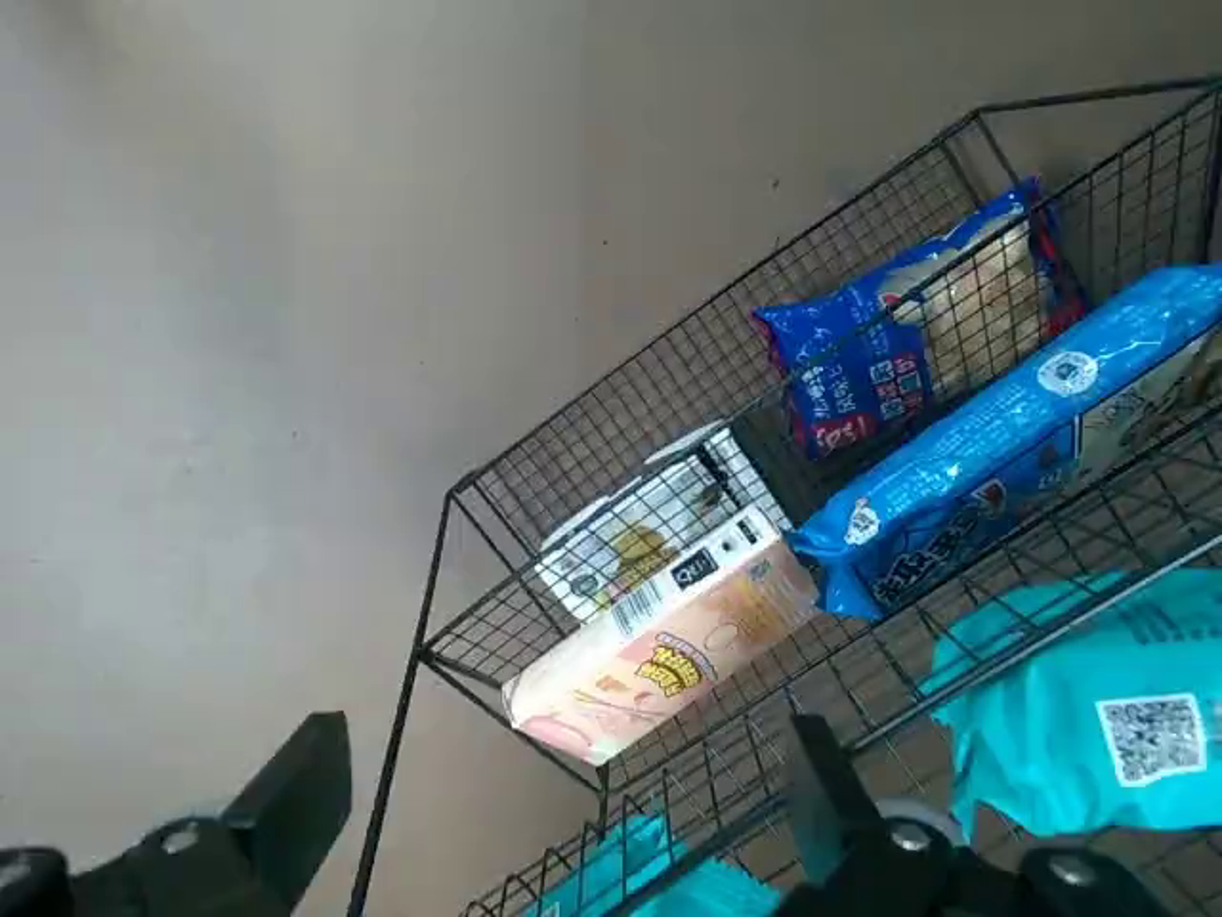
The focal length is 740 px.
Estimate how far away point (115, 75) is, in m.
0.501
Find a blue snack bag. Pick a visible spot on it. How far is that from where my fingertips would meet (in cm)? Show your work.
Where the fingertips would meet: at (573, 720), depth ≈ 15.6 cm
Blue snack bag: at (1054, 421), depth ≈ 31.2 cm
Forward = object depth - fingertip depth = 31.2 - 15.6 = 15.6 cm
Right of the fingertips ≈ 19.6 cm
Down from the fingertips ≈ -7.2 cm
Straight-line distance = sqrt(forward^2 + right^2 + down^2) = sqrt(15.6^2 + 19.6^2 + (-7.2)^2) = 26.1 cm
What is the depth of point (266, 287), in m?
0.524
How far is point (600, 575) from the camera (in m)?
0.491
